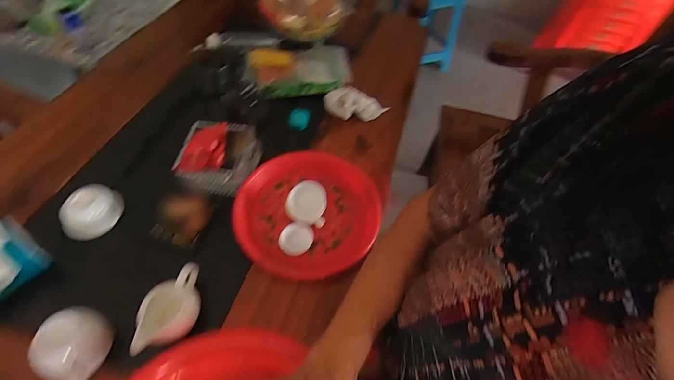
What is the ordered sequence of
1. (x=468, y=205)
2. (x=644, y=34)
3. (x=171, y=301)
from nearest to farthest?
(x=468, y=205)
(x=171, y=301)
(x=644, y=34)

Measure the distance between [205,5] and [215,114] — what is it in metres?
0.429

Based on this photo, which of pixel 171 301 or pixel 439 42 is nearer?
pixel 171 301

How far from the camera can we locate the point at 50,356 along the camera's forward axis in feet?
1.338

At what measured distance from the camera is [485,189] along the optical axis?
25.7 cm

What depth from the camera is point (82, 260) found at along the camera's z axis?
571mm

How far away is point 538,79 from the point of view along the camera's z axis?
1148mm

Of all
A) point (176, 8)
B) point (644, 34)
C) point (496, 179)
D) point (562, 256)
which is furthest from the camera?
point (644, 34)

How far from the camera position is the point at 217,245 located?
0.641m

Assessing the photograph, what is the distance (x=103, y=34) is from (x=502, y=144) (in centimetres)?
144.4

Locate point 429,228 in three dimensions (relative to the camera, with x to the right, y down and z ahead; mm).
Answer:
(93, 39, 329)

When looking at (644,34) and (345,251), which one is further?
(644,34)

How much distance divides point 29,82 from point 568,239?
164.5 centimetres

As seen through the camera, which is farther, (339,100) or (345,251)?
(339,100)

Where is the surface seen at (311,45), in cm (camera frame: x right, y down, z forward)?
(-6.7, -38.3, 86.7)

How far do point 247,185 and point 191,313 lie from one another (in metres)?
0.230

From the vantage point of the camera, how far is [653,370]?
14.0 centimetres

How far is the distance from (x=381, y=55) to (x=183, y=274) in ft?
3.014

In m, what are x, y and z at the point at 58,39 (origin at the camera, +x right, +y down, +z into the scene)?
(-0.992, -0.535, 1.166)

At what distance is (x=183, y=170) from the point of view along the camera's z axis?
0.575 meters

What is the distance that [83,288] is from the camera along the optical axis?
0.541 m

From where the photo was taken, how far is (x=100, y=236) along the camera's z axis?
0.578 metres

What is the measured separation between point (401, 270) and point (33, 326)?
1.875 feet
